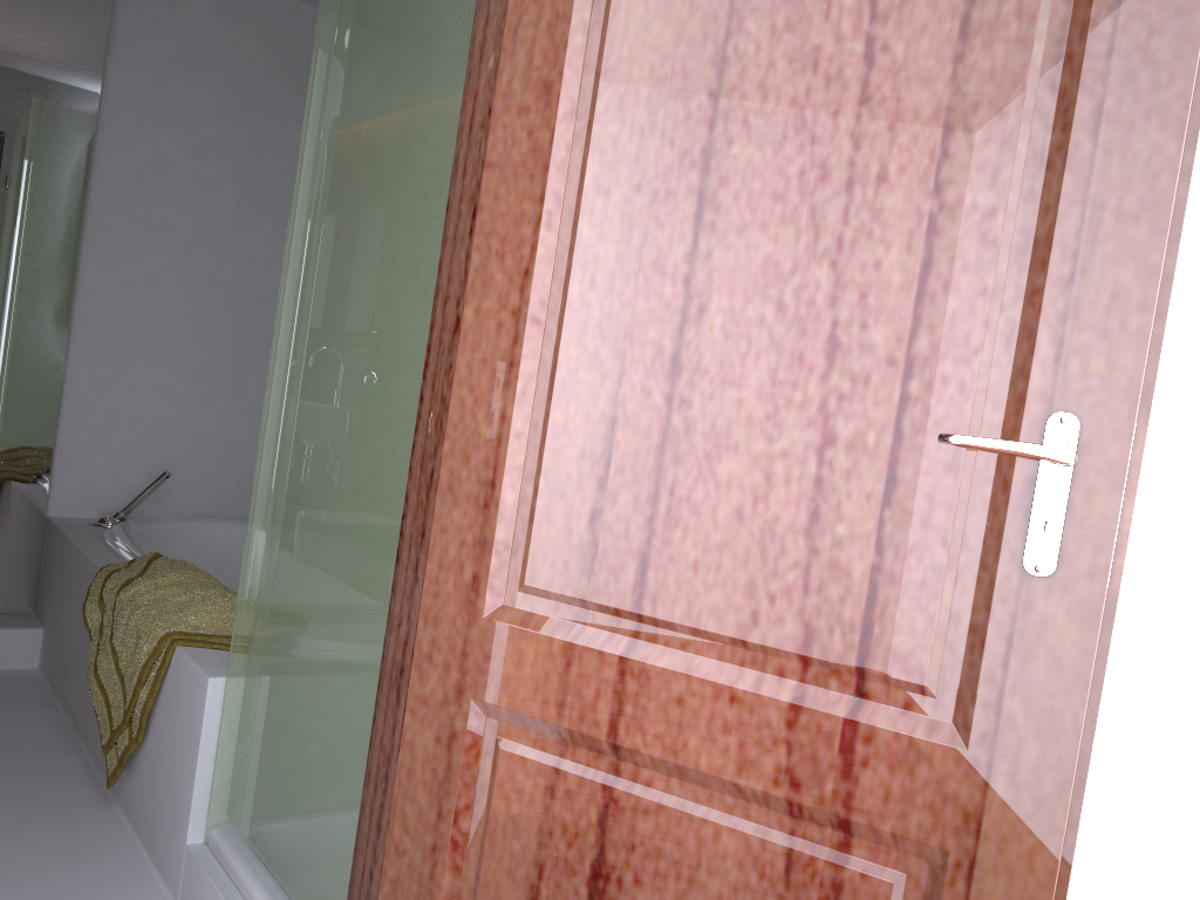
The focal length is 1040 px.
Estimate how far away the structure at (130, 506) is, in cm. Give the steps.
Edge pixels: (97, 527), (169, 475)
True size: about 28.8 cm
Size in the image = sqrt((169 - 97)^2 + (527 - 475)^2) = 89 px
Depth = focal length * true size / size in the image = 1040 * 28.8 / 89 = 336.5 cm
